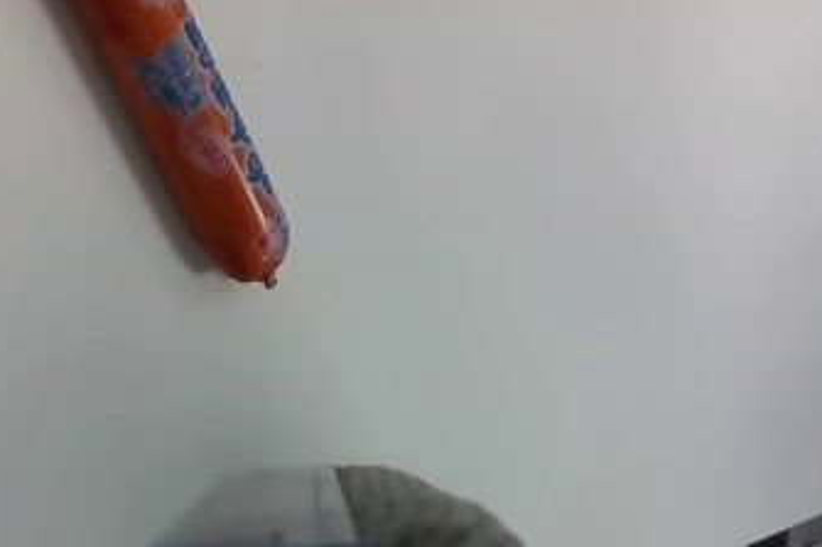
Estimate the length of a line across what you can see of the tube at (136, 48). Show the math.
Real size ≈ 3.1 cm
Opposite edges: (103, 65), (193, 21)
Size in pixels = sqrt((193 - 103)^2 + (65 - 21)^2) = 100 px
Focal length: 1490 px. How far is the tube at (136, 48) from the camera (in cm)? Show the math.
Depth = focal length * real size / size in pixels = 1490 * 3.1 / 100 = 46.2 cm
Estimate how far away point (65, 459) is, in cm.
45.8
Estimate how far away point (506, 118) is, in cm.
62.6
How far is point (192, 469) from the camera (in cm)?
49.9
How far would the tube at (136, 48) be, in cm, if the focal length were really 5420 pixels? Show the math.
Depth = focal length * real size / size in pixels = 5420 * 3.1 / 100 = 168.0 cm
